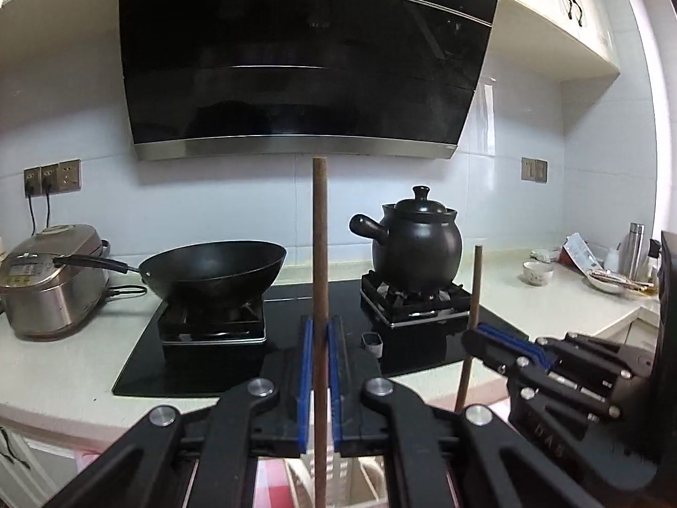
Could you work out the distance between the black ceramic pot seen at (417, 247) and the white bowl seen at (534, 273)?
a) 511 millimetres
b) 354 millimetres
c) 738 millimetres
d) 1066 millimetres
a
